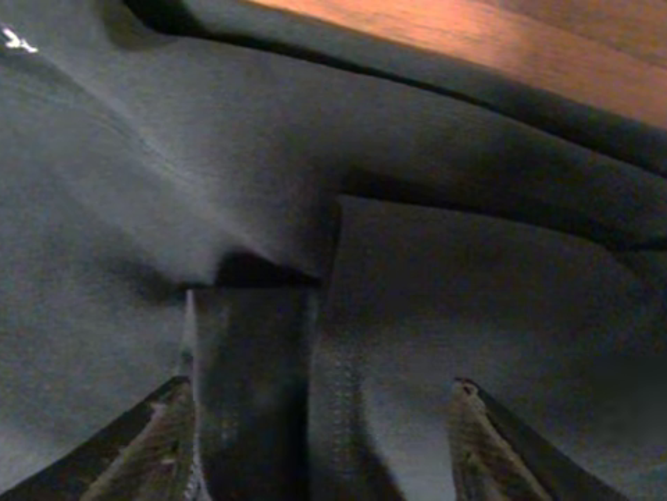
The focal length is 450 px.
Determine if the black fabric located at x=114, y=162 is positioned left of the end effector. yep
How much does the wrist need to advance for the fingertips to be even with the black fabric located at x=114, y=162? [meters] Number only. 0.058
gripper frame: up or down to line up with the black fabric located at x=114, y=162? up
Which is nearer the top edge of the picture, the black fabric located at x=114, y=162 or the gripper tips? the black fabric located at x=114, y=162
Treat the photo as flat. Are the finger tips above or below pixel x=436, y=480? above
